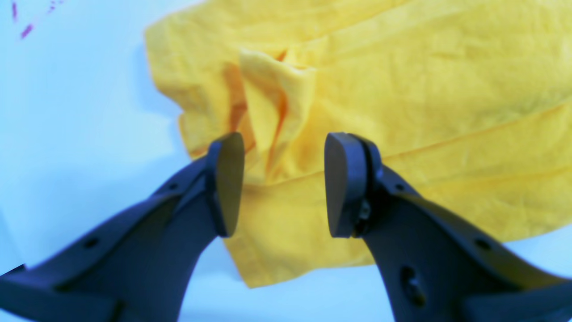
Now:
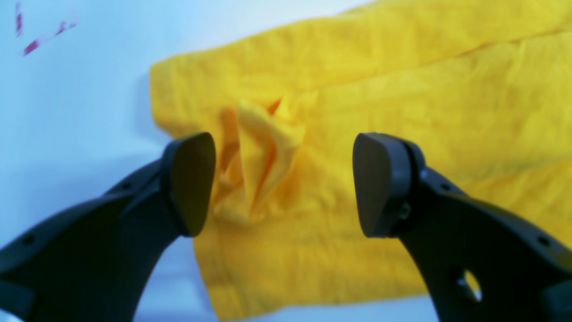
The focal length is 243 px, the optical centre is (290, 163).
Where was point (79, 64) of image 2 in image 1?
[75, 40]
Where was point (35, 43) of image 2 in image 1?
[31, 25]
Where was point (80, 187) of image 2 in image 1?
[96, 169]
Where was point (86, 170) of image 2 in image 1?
[98, 150]
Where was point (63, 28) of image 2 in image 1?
[54, 4]
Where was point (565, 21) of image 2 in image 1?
out of view
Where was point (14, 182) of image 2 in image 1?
[35, 172]
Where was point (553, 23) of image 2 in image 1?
out of view
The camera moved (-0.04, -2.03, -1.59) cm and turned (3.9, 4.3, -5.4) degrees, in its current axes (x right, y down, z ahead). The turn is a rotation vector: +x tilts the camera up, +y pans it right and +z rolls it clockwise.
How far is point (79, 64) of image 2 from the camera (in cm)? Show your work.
Same point in image 1: (75, 40)
Lens distortion: small
Without the rotation = (75, 40) rotated by (-3.9, -4.3, 5.4) degrees = (61, 31)
Parallax in y = 31 - 64 = -33 px
Pixels from centre = 31 - 163 = -132 px
Depth = (focal length * move down - pixels from centre * move ahead) / parallax = (243 * (-2.03) - (-132) * (-1.59)) / (-33) = (-493.29 - 209.88) / (-33) = -703.17 / (-33) = 21.3 cm
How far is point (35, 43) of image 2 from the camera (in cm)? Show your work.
Same point in image 1: (31, 25)
Lens distortion: too large to triangulate
Depth: about 21.5 cm
